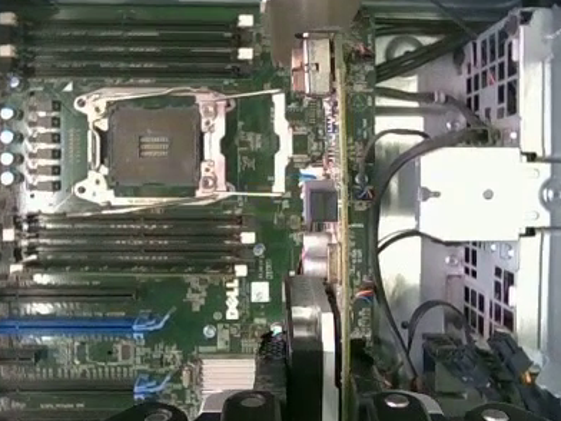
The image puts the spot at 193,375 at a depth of thirty-seven centimetres.
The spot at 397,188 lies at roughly thirty-eight centimetres from the camera.
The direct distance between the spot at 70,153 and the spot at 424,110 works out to twenty-four centimetres.
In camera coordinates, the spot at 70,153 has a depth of thirty-six centimetres.
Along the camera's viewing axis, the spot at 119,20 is thirty-six centimetres out.
